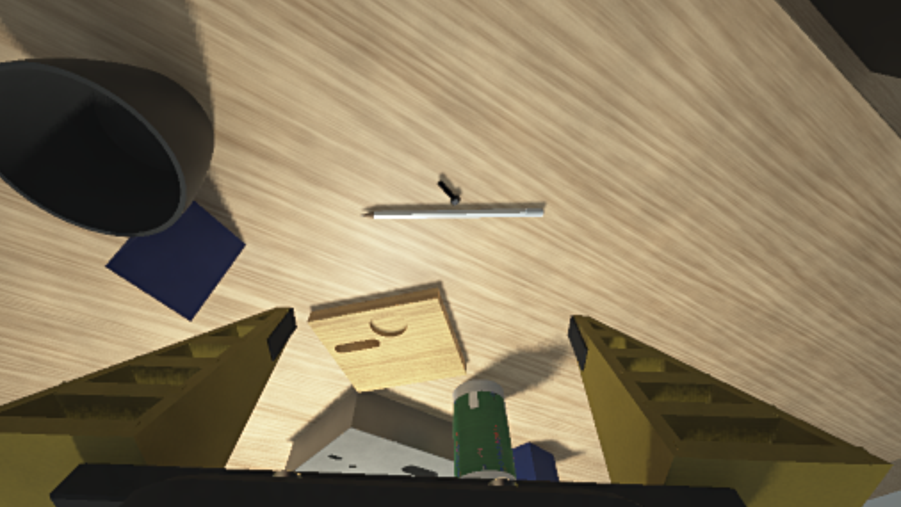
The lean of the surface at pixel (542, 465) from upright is 1°.
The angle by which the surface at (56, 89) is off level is 74°.
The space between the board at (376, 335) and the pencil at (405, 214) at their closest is 8.3 cm.
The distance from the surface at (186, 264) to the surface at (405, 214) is 15.9 cm.
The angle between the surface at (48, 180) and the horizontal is 82°.
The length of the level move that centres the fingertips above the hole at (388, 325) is 19.8 cm.
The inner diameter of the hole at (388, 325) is 3.7 cm.
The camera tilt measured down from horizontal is 51°.
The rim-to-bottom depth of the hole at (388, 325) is 0.5 cm.
